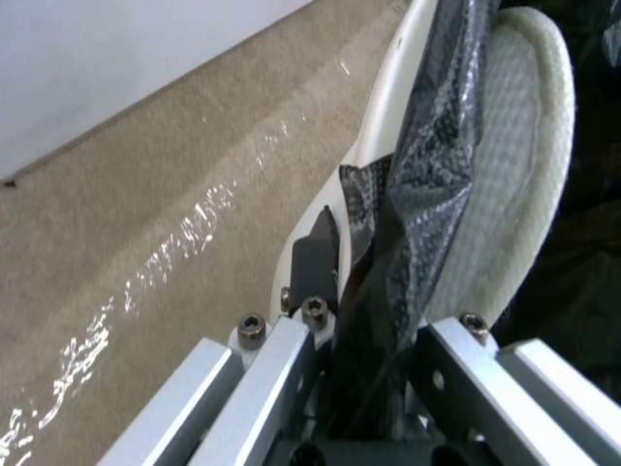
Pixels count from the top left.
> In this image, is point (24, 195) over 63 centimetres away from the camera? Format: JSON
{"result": false}
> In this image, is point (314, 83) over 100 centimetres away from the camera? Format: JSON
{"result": false}
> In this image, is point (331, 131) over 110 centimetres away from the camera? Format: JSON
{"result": false}
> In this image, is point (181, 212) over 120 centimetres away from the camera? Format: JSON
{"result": false}
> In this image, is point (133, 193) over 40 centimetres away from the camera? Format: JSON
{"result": true}
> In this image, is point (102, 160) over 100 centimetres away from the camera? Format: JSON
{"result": false}
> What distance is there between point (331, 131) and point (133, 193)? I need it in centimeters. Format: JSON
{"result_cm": 45.1}
